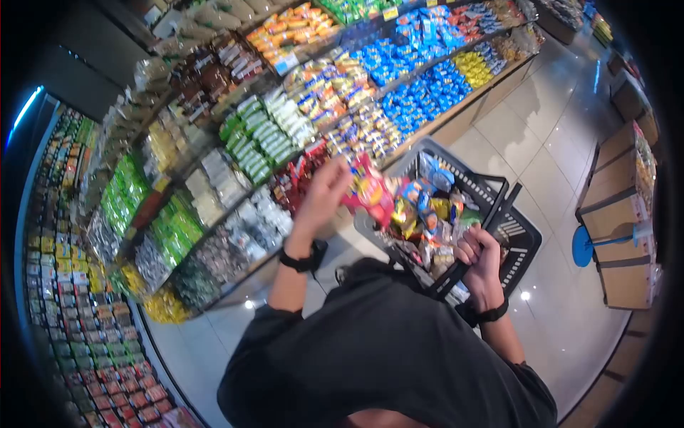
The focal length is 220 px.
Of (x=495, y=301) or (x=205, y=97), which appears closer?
(x=495, y=301)

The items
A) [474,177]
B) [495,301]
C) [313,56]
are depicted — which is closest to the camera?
[495,301]

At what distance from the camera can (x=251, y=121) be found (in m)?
0.69

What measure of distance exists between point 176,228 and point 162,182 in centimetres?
23.6

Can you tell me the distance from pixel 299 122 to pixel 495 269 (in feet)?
2.31

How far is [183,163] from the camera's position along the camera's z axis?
69.3 centimetres

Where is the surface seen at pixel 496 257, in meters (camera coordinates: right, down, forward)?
(0.284, 0.076, 0.304)

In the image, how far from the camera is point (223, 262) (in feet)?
3.23

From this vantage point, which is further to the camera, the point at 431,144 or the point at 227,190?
the point at 227,190

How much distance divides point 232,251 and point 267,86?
0.79 meters

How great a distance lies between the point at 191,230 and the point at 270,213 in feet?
1.20

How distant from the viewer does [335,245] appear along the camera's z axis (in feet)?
5.21

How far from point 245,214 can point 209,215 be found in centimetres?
18.7

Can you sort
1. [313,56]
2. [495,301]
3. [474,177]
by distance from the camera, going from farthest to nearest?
[313,56]
[474,177]
[495,301]

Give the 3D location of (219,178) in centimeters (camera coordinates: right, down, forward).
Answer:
(-46.1, -14.4, 78.3)

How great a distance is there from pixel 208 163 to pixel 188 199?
0.586 ft

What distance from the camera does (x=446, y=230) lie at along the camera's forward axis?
0.58 metres

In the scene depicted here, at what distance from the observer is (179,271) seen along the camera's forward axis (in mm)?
1009

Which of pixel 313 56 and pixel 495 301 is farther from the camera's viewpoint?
pixel 313 56

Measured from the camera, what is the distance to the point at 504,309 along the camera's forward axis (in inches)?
11.01

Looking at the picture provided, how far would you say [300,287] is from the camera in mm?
419

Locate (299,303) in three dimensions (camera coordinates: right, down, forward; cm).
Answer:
(-7.3, 18.0, 41.6)

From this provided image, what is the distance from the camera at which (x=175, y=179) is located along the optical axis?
739 mm
